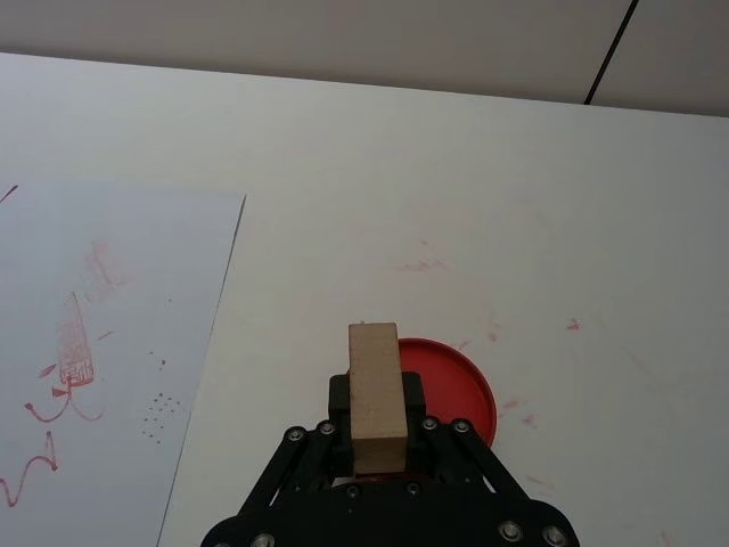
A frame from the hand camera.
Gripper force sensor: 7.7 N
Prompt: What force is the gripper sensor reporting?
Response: The gripper force sensor reads 7.7 N.

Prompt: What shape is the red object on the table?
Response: Round, like a disc or dish.

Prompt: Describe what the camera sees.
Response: A black gripper holds a wooden block above a white table, with a round red object partly hidden behind it. On the left lies a white sheet with red marks and drawings on it. More faint red smudges are scattered on the table.

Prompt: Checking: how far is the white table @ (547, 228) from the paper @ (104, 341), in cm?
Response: 24

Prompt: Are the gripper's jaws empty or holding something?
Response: They are holding a wooden block.

